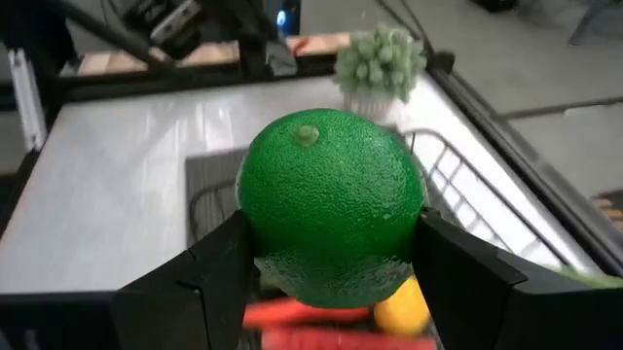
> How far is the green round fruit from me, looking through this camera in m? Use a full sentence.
The photo places the green round fruit at a depth of 0.088 metres.
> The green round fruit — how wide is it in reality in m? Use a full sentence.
To grasp the green round fruit, the gripper must open about 0.056 metres.
